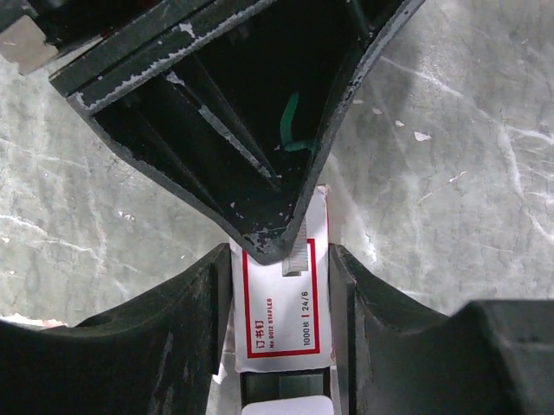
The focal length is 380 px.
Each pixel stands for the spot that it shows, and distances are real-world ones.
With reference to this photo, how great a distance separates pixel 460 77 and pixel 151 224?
0.467ft

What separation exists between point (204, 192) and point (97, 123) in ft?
0.118

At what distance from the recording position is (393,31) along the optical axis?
78mm

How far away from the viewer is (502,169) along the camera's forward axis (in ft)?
0.502

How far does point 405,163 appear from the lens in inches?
6.06

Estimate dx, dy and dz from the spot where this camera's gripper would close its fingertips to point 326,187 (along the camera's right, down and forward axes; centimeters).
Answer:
(1.9, -2.6, 0.4)

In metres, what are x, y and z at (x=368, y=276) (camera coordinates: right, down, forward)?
(0.026, 0.019, 0.105)

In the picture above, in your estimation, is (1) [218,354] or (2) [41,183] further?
(2) [41,183]

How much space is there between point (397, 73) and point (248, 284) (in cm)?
10.5

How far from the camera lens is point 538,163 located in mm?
153

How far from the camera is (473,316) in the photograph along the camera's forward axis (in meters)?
0.035

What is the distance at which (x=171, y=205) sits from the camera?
156 millimetres

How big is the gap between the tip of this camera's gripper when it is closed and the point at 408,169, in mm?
63

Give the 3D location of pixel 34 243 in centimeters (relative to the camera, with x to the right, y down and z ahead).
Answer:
(-9.9, 1.5, 15.7)

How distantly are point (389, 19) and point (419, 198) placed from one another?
0.093 m

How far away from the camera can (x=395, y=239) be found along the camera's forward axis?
0.506 feet

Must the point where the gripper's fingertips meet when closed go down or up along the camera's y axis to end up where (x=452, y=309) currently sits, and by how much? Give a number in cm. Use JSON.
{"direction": "down", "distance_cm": 2.5}

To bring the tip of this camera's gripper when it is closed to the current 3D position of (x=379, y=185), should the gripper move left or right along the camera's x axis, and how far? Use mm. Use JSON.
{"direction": "right", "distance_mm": 41}

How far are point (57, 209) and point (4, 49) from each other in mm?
104

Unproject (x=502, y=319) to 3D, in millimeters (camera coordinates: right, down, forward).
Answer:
(21, 10, 33)

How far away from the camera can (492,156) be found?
0.153 m

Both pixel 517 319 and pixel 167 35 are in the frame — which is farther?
pixel 167 35

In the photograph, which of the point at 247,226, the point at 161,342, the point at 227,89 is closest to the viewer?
the point at 161,342

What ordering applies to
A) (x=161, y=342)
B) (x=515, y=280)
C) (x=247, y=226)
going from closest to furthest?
1. (x=161, y=342)
2. (x=247, y=226)
3. (x=515, y=280)

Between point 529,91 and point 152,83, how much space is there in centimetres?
15.1

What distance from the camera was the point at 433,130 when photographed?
154 millimetres

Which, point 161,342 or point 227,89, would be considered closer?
point 161,342
